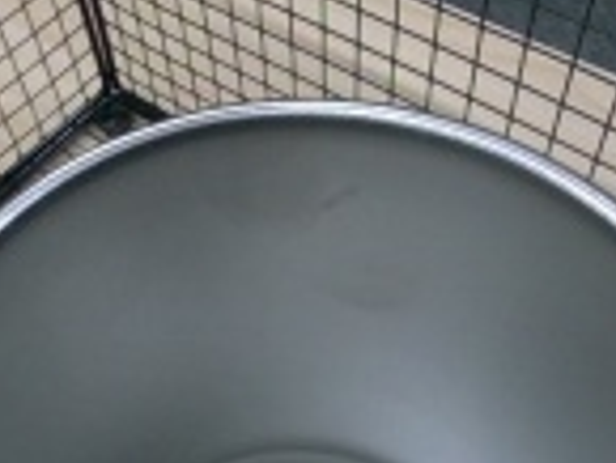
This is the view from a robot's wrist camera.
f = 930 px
1. Determine whether the surface at (125,125) is positioned at a distance of less than 500 millimeters from the camera.
yes
2. Is the surface at (116,112) at less than 200 millimeters from the camera?
no
3. Depth of the surface at (138,121) from the viewer in millimetres? Reply in plain English.
Looks like 386 millimeters.
4. How far away does the surface at (31,70) sit from the point where this was shot in millimetres? Reply in plain English.
Estimated at 393 millimeters.
5. At what distance from the camera does the surface at (206,57) appear in millimetres? Reply in plain English.
Depth: 405 millimeters.
6. Find the real distance, not the image one, between the surface at (278,53) and the surface at (125,125). I need it in millimetres. Reply in plain English.
Close to 75 millimeters.
